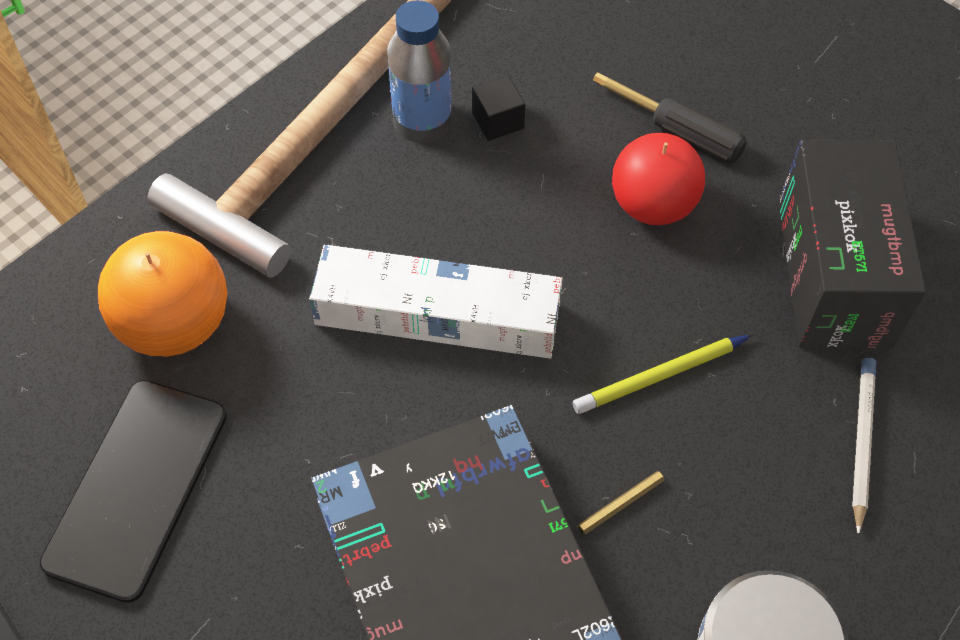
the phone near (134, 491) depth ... 82.0 centimetres
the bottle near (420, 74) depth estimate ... 90.7 centimetres
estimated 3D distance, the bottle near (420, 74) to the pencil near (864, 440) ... 39.4 centimetres
